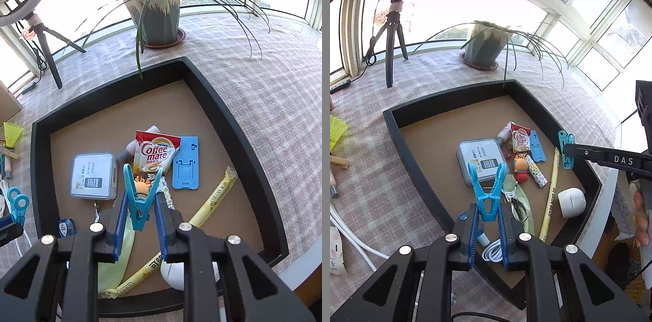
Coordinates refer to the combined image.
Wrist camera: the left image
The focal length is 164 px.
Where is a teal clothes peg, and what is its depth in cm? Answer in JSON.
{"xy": [139, 211], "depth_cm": 11.9}
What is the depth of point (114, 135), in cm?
27.5
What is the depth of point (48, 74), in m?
0.420
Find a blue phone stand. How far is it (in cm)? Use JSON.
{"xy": [185, 166], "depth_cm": 22.1}
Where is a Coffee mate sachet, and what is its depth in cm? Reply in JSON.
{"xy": [156, 154], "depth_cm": 22.6}
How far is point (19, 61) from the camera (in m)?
0.373
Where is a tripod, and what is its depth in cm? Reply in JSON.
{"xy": [45, 46], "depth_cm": 28.8}
